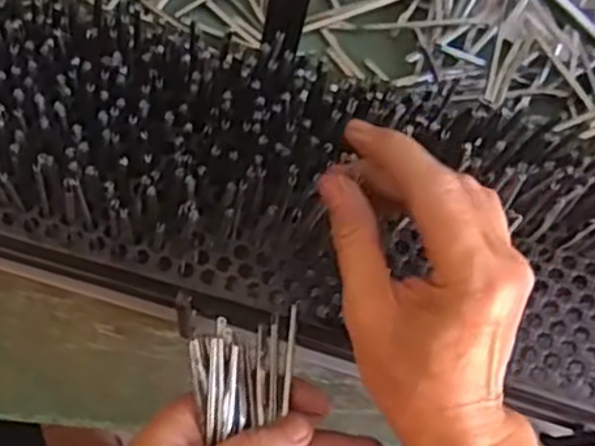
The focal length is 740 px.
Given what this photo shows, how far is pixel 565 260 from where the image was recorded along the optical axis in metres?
0.398

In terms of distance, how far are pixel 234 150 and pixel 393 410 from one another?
0.137 metres

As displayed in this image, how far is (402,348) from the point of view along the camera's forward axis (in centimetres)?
29.6

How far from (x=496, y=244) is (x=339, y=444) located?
117 mm

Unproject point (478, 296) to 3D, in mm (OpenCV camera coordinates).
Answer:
(63, 27, 279)

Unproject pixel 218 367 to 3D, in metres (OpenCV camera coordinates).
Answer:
(-0.036, 0.065, 0.328)

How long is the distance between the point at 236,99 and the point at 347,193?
0.080 metres

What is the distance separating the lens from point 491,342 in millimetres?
291

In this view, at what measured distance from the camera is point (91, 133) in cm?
34.5

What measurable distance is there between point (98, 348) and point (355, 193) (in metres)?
0.199

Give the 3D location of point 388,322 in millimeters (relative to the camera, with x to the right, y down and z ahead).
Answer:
(34, 40, 299)

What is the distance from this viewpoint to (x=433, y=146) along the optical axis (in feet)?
1.220

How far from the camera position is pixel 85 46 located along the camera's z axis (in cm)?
36.4

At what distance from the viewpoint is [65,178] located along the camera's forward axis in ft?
1.115

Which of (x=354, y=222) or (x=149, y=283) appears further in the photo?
(x=149, y=283)

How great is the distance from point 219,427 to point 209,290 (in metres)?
0.072

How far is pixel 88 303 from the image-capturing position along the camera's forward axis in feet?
1.446

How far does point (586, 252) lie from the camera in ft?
1.318

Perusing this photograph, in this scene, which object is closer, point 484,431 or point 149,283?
point 484,431

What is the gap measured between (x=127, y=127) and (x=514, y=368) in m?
0.218
